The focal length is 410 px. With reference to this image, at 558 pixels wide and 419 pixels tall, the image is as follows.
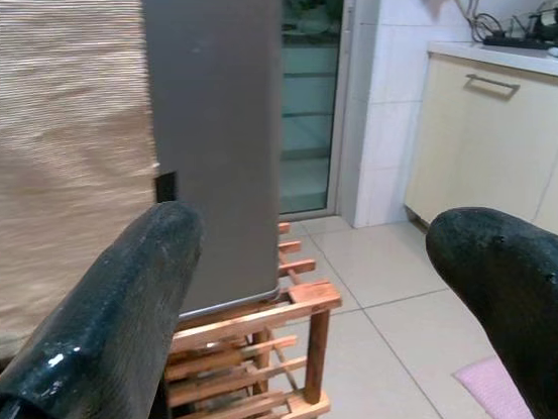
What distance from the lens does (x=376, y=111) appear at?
1335 millimetres

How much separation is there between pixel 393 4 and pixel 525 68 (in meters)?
0.43

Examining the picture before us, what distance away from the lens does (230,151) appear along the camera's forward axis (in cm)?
32.0

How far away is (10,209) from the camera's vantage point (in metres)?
0.28

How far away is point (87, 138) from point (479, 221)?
0.26m

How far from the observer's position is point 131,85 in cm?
27.1

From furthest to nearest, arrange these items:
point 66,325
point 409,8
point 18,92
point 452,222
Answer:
point 409,8
point 18,92
point 452,222
point 66,325

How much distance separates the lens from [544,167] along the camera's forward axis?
39.05 inches

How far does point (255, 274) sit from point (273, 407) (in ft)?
0.79

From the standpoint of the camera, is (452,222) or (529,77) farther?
(529,77)

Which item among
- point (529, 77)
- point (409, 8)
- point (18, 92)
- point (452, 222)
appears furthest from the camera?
point (409, 8)

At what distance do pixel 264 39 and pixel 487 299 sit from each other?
25.8 centimetres

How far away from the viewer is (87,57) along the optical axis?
0.26 m

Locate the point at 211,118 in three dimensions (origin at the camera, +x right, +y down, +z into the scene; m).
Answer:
(-0.050, -0.067, 0.302)

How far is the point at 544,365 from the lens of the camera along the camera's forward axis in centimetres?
6.8

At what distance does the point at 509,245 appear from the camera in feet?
0.24

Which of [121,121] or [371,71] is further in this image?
[371,71]

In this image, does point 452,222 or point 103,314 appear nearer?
point 103,314

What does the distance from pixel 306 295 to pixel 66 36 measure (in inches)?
12.07

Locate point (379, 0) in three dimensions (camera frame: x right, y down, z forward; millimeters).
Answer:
(299, -618, 1180)

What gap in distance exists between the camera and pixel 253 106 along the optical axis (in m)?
0.31

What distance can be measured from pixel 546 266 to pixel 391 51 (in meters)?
1.33

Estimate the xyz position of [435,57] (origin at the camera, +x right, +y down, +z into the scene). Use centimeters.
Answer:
(50.2, -48.8, 127.8)
